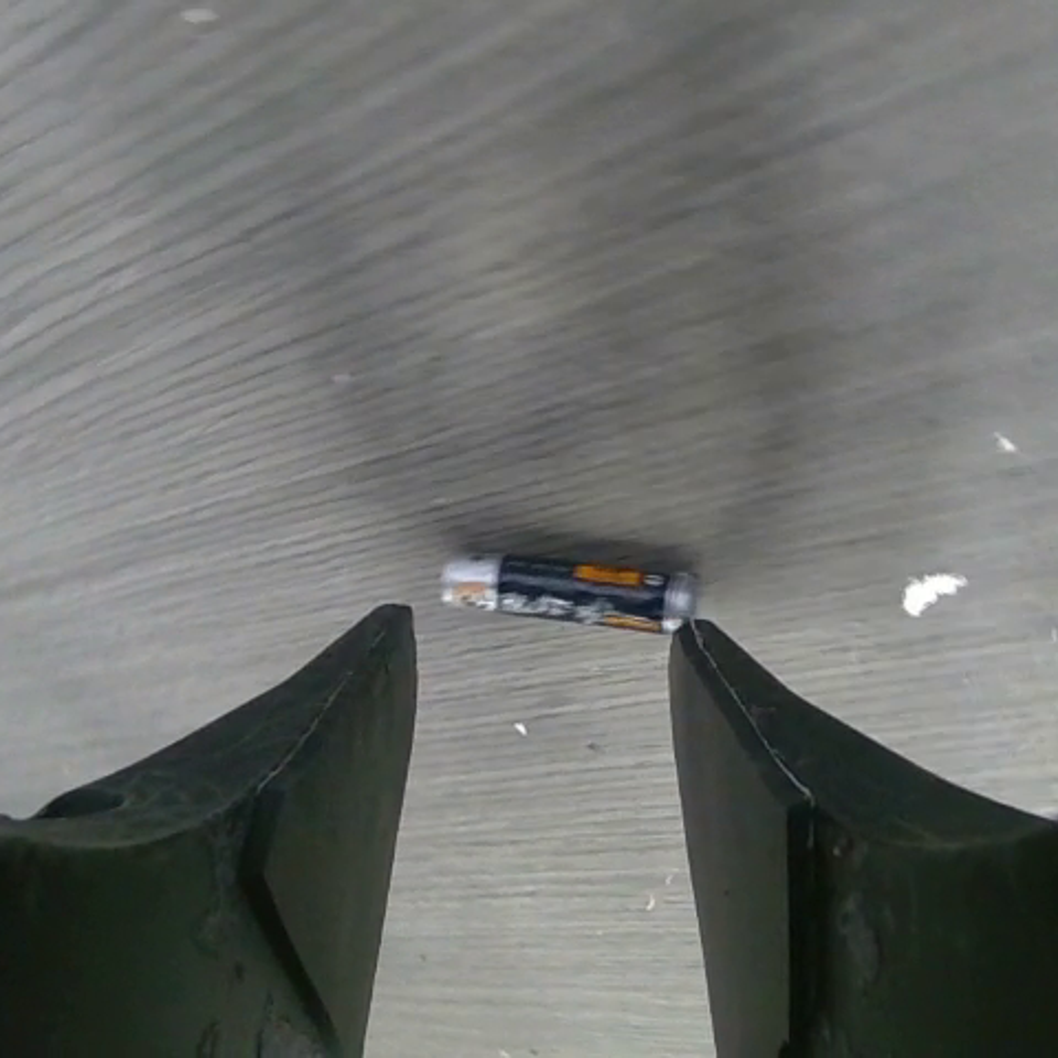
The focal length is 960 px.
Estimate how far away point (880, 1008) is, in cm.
6.1
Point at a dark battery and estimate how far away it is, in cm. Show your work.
Position in the image: (569, 591)
Opposite edges: (440, 577), (694, 605)
Size in the image = sqrt((694 - 440)^2 + (605 - 577)^2) = 256 px
Real size ≈ 4.3 cm
Distance from the camera = focal length * real size / size in the image = 960 * 4.3 / 256 = 16.1 cm
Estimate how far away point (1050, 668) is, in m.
0.15
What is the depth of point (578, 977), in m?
0.24
